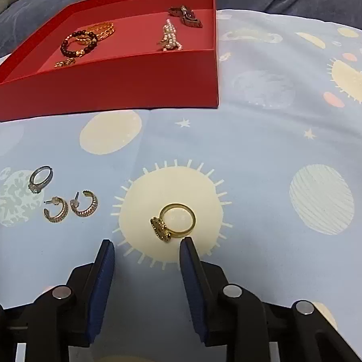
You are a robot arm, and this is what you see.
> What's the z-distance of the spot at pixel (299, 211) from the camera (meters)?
0.133 m
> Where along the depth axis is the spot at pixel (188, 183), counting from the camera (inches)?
5.9 in
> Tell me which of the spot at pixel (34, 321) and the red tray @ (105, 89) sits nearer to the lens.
the spot at pixel (34, 321)
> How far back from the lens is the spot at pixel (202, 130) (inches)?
6.8 in
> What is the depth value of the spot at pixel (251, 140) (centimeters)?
16.4 cm
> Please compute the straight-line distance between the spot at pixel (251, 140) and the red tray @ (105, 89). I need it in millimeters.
116 mm
